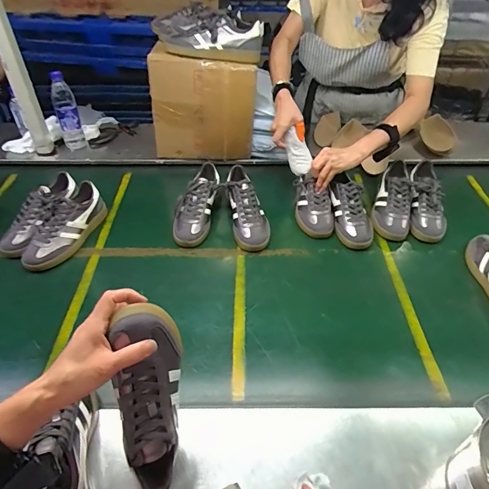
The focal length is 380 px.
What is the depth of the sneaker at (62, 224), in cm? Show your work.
Edges: (98, 190), (27, 270)
True size across the view ≈ 24.4 cm
Size in pixels = √((98 − 27)² + (270 − 190)²) = 107 px
Distance from the camera = focal length × true size ÷ size in pixels = 380 × 24.4 ÷ 107 = 86.7 cm
